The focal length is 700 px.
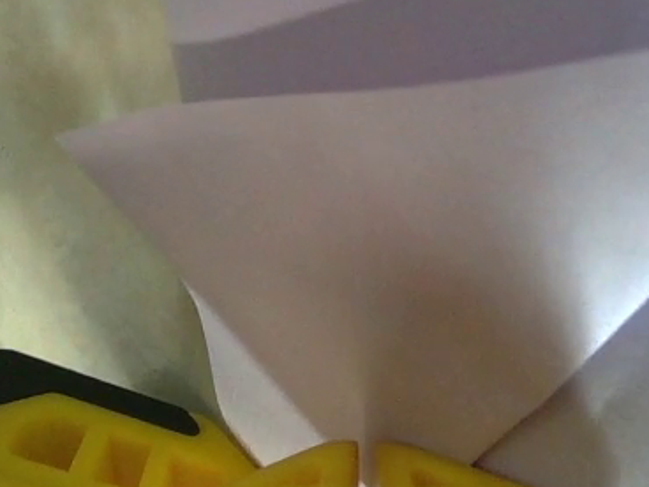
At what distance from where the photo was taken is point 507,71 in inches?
2.50

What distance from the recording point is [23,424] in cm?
11.1

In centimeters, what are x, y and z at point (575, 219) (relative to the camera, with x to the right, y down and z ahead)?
(2.3, -0.2, 6.2)

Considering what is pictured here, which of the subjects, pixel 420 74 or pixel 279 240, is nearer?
pixel 420 74

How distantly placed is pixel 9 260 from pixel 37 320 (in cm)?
2.1

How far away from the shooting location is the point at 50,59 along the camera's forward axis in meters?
0.145

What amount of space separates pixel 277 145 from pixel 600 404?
0.169 ft

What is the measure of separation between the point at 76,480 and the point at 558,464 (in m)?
0.071

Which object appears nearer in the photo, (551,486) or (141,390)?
(551,486)

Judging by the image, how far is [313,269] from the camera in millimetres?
95

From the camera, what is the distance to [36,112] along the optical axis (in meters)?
0.160

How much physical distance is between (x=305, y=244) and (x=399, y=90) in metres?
0.028

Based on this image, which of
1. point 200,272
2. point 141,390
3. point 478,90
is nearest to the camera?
point 478,90

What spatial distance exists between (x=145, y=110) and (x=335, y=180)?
49 millimetres

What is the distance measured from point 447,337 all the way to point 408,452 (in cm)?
1.6

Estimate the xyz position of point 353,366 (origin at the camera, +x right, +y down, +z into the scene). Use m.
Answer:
(0.004, 0.016, 0.094)

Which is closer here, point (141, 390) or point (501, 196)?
point (501, 196)

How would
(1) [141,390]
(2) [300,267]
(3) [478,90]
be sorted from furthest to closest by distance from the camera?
(1) [141,390]
(2) [300,267]
(3) [478,90]

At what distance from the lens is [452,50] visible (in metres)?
0.068

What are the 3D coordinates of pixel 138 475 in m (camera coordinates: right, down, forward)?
(-0.030, 0.038, 0.117)

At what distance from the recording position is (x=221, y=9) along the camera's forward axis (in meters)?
0.095

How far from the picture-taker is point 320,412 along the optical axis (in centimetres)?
10.4

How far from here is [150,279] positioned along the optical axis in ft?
0.453
